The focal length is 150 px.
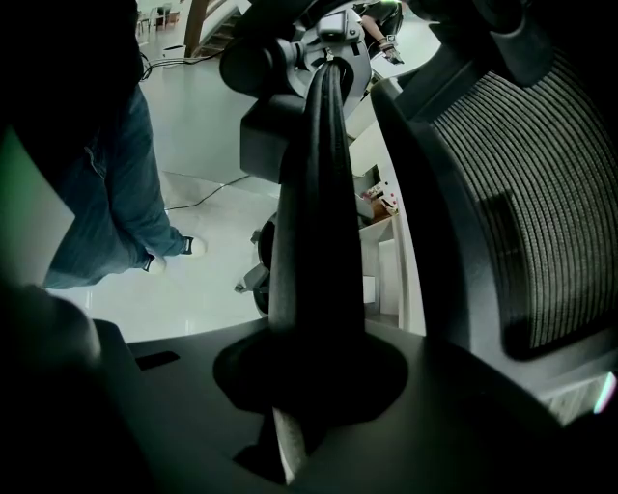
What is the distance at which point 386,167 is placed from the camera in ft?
4.389

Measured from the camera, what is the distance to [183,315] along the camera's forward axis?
703mm

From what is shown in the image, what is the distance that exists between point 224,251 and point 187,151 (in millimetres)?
661

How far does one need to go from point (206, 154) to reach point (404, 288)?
1.271 metres

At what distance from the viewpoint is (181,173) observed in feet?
2.165

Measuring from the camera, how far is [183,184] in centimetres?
82.2

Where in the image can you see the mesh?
(521, 194)

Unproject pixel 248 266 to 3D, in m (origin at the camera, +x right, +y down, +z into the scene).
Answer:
(-0.435, 0.165, 0.984)

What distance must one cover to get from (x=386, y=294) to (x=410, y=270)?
48.3 cm

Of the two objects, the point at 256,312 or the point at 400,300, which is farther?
the point at 256,312

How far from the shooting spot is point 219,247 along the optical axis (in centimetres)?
90.2

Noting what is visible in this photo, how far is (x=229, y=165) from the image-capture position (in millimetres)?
684

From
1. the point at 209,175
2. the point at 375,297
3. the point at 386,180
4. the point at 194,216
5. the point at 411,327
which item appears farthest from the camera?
the point at 386,180

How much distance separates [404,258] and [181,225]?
1.380m

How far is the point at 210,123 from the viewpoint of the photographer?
0.518 m

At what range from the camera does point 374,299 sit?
3.440 feet

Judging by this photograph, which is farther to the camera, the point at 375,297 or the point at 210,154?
the point at 375,297

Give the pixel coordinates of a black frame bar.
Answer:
(319,223)

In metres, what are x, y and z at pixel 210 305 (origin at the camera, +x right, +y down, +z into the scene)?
(-0.652, 0.405, 0.802)
